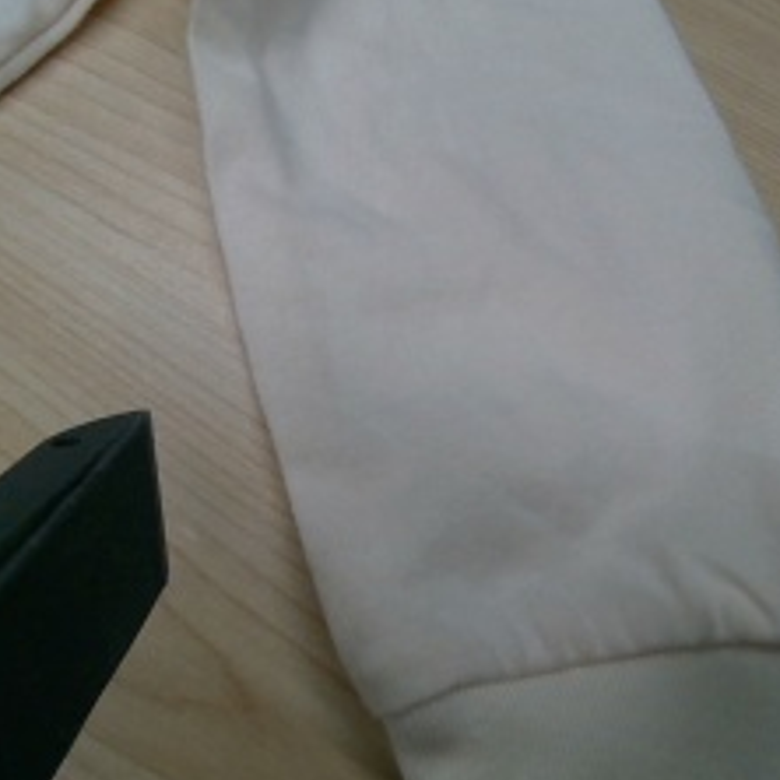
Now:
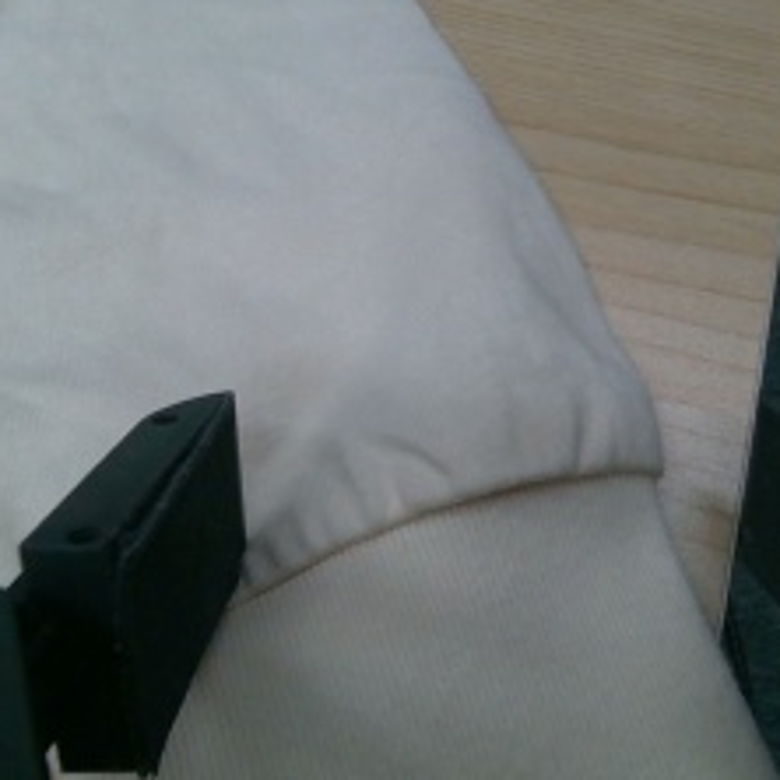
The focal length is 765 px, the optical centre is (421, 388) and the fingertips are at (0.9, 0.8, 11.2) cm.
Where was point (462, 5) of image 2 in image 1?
[772, 133]
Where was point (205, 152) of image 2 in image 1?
[529, 218]
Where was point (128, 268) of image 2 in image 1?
[459, 318]
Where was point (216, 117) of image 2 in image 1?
[538, 184]
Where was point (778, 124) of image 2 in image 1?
out of view
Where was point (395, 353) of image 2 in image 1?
[705, 468]
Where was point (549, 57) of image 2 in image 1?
out of view
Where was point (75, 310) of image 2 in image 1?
[415, 350]
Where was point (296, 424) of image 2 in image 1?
[609, 510]
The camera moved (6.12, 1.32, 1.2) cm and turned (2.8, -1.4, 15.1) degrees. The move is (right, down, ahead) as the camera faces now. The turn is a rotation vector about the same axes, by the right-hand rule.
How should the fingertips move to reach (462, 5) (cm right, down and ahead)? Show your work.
Match in image 1: (772, 133)
Lens distortion: small
With the camera's turn undone = (772, 133) rotated by (-2.8, 1.4, -15.1) degrees = (715, 87)
Shift in x = 715 - 462 = 253 px
Pixels from centre = 715 - 421 = 294 px
Depth = (focal length * move right - pixels from centre * move ahead) / shift = (765 * 6.12 - 294 * 1.2) / 253 = (4681.8 - 352.8) / 253 = 4329 / 253 = 17.1 cm
Right of the camera = (x - centre x) * depth / focal length = (462 - 421) * 17.1 / 765 = 0.9 cm
Down from the camera = (y - centre y) * depth / focal length = (5 - 388) * 17.1 / 765 = -8.6 cm
From the fingertips = (right, down, depth) - fingertips = (0.9, -8.6, 17.1) - (0.9, 0.8, 11.2) = (0.0, -9.4, 5.9) cm
Would the fingertips close on that exact spot? no
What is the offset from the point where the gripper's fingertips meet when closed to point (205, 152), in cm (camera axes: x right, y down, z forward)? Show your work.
Match in image 1: (529, 218)
Lens distortion: small
With the camera's turn undone = (529, 218) rotated by (-2.8, 1.4, -15.1) degrees = (504, 232)
Shift in x = 504 - 205 = 299 px
Pixels from centre = 504 - 421 = 83 px
Depth = (focal length * move right - pixels from centre * move ahead) / shift = (765 * 6.12 - 83 * 1.2) / 299 = (4681.8 - 99.6) / 299 = 4582.2 / 299 = 15.3 cm
Right of the camera = (x - centre x) * depth / focal length = (205 - 421) * 15.3 / 765 = -4.3 cm
Down from the camera = (y - centre y) * depth / focal length = (152 - 388) * 15.3 / 765 = -4.7 cm
From the fingertips = (right, down, depth) - fingertips = (-4.3, -4.7, 15.3) - (0.9, 0.8, 11.2) = (-5.2, -5.5, 4.1) cm
Would the fingertips close on that exact spot? no
